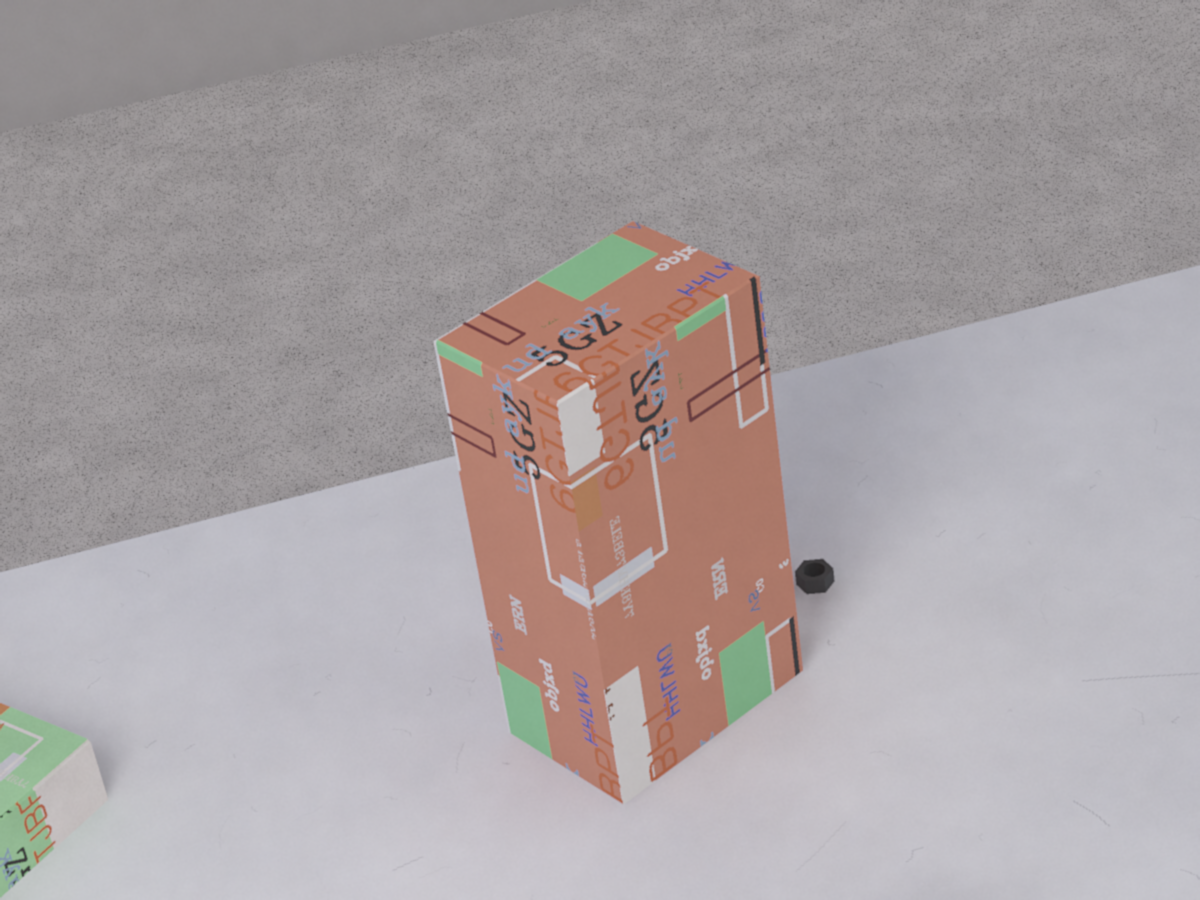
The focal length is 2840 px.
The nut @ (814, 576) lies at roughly 108.6 centimetres from the camera.
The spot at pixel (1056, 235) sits 285.1 centimetres from the camera.
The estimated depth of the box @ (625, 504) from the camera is 93.6 centimetres.
